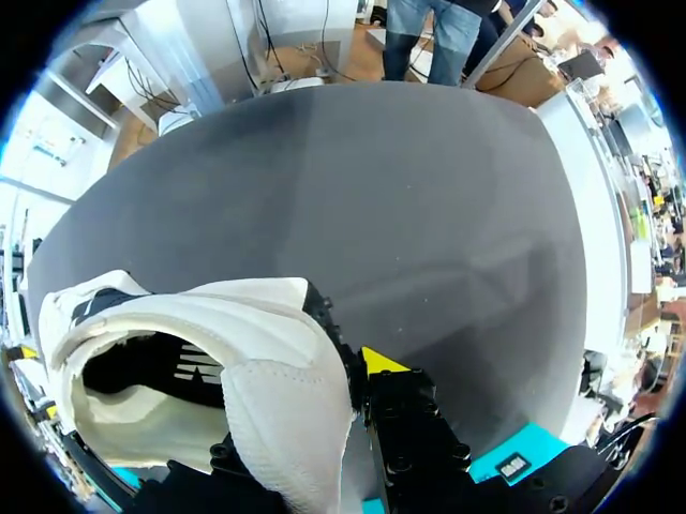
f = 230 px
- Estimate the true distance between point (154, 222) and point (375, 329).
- It's about 30.1 cm.
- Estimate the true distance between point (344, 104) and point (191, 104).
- It's about 53.7 cm.
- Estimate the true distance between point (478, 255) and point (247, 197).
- It's about 28.2 cm.
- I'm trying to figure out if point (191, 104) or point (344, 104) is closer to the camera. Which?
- Point (344, 104) is the nearer one.
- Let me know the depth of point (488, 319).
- I'd say 24.5 cm.
